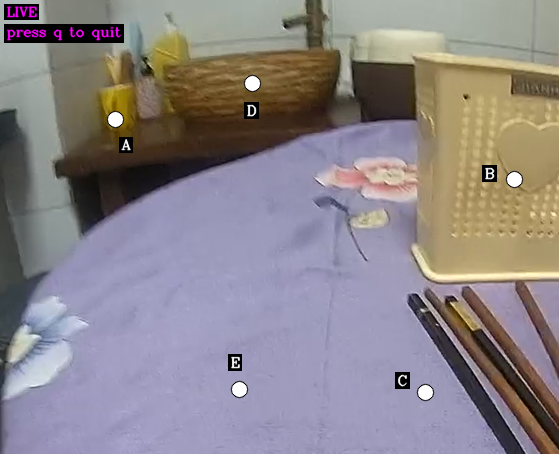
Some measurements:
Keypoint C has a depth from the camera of 0.226 meters.
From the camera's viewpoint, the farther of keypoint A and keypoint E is keypoint A.
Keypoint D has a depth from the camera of 0.893 meters.
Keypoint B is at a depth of 0.296 meters.
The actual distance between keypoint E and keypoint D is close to 0.742 meters.
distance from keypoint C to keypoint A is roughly 1.089 meters
